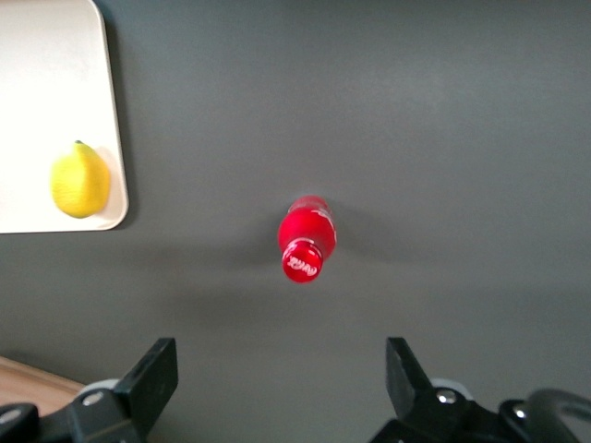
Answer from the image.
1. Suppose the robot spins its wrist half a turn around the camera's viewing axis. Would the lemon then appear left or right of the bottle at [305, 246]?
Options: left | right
right
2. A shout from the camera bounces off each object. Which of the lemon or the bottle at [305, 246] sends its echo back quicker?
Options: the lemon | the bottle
the bottle
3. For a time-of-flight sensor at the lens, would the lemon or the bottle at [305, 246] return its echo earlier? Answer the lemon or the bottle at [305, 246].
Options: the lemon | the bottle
the bottle
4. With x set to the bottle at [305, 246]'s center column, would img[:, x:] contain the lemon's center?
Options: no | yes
no
